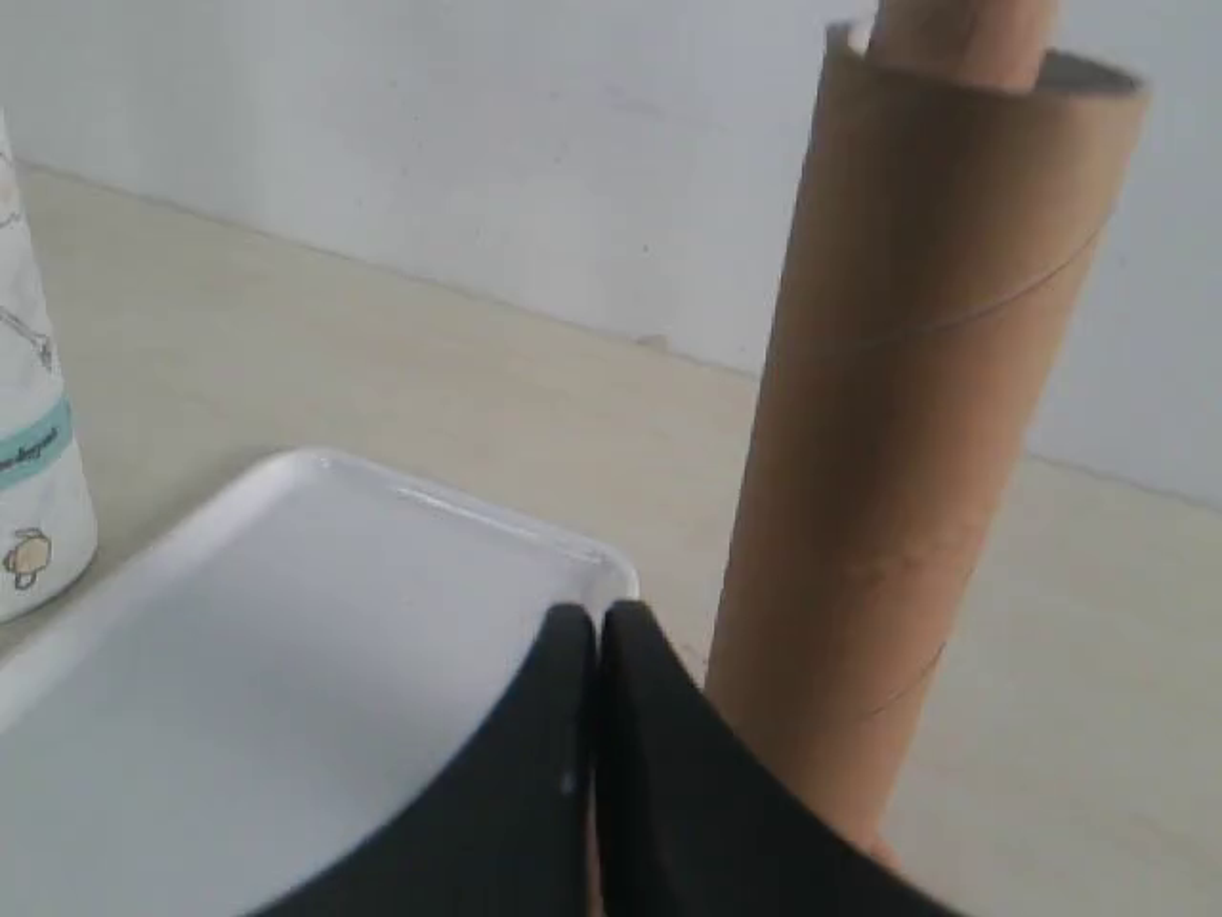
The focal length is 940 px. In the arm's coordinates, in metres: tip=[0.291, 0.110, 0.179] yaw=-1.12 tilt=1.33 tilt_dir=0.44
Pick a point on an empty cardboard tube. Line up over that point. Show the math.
Empty cardboard tube: at (917, 383)
Where the gripper would land: below the picture
Error right in the picture ~ 0.051 m
Error up in the picture ~ 0.050 m
Picture right, in the arm's axes = (cos(yaw), sin(yaw)) = (cos(-1.12), sin(-1.12)) = (0.436, -0.900)
Picture up, in the arm's axes = (-sin(yaw), cos(yaw)) = (0.900, 0.436)
Move = error right * picture right + error up * picture up = 0.051 * (0.436, -0.900) + 0.050 * (0.900, 0.436) = (0.067, -0.024) m
Target = tip + move = (0.291, 0.110) + (0.067, -0.024) = (0.358, 0.086) m
Length of the move = sqrt(0.067**2 + (-0.024)**2) = 0.071 m
Already lined up (within 0.02 m)? 0.071 >= 0.02, so no
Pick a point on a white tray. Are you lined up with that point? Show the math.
White tray: at (289, 652)
Where the gripper would land: below the picture
Error right in the picture ~ -0.108 m
Error up in the picture ~ 0.172 m
Picture right, in the arm's axes = (cos(yaw), sin(yaw)) = (cos(-1.12), sin(-1.12)) = (0.436, -0.900)
Picture up, in the arm's axes = (-sin(yaw), cos(yaw)) = (0.900, 0.436)
Move = error right * picture right + error up * picture up = -0.108 * (0.436, -0.900) + 0.172 * (0.900, 0.436) = (0.108, 0.172) m
Target = tip + move = (0.291, 0.110) + (0.108, 0.172) = (0.399, 0.282) m
Length of the move = sqrt(0.108**2 + 0.172**2) = 0.203 m
Lined up (within 0.02 m)? 0.203 >= 0.02, so no
